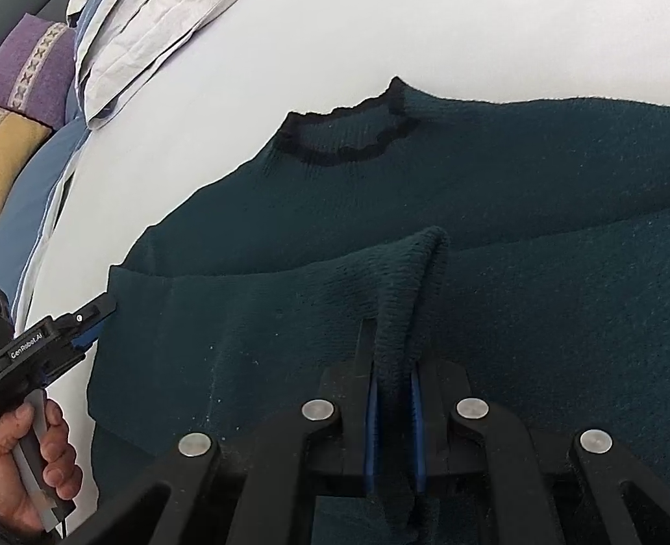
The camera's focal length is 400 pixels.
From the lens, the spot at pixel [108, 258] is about 42 centimeters away.
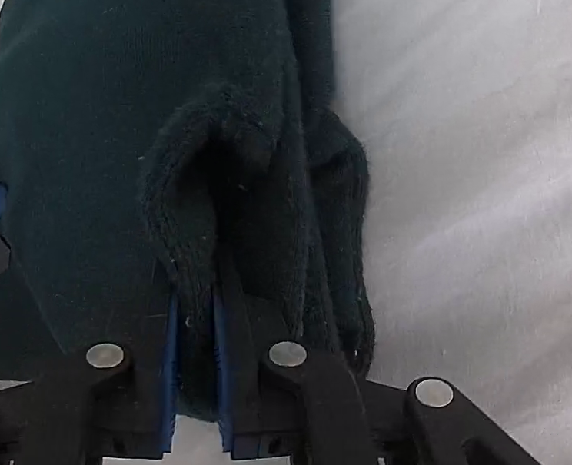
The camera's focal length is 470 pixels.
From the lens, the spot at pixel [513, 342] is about 14 centimeters away.
